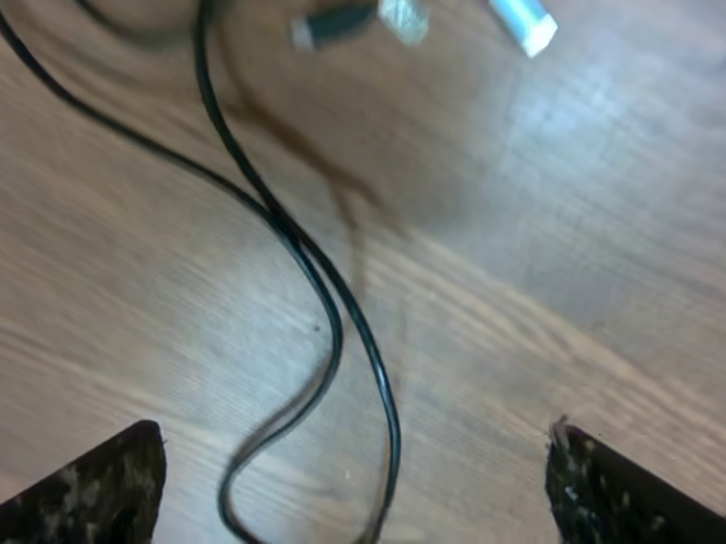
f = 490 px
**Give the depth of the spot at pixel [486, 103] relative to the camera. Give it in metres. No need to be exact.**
0.19 metres or so.

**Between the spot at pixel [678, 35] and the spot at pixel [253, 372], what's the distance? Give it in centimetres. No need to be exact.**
Looks like 24 centimetres.

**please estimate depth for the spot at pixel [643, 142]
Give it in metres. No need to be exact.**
Estimated at 0.20 metres.

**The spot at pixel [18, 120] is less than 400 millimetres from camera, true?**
Yes

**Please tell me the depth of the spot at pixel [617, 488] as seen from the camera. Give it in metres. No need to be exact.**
The depth is 0.07 metres.

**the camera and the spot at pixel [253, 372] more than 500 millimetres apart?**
No

